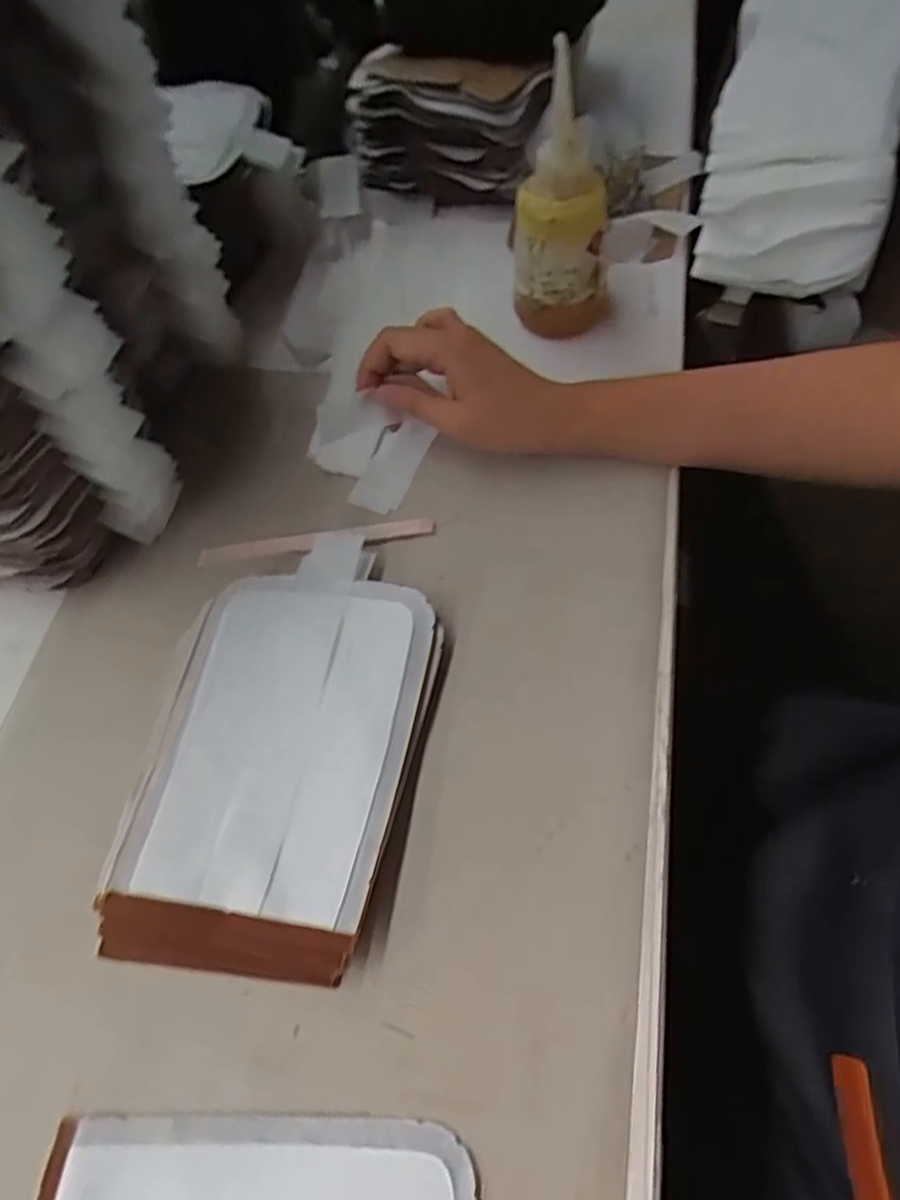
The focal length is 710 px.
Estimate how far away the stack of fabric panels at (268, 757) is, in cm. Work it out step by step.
Endpoints: (331, 582), (210, 974)
True size ≈ 21.4 cm
Size in the image = √((331 - 210)² + (974 - 582)²) = 410 px
Depth = focal length × true size / size in the image = 710 × 21.4 / 410 = 37.1 cm
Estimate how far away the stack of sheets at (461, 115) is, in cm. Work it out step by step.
Endpoints: (346, 101), (549, 101)
True size ≈ 16.8 cm
Size in the image = 549 - 346 = 203 px
Depth = focal length × true size / size in the image = 710 × 16.8 / 203 = 58.8 cm
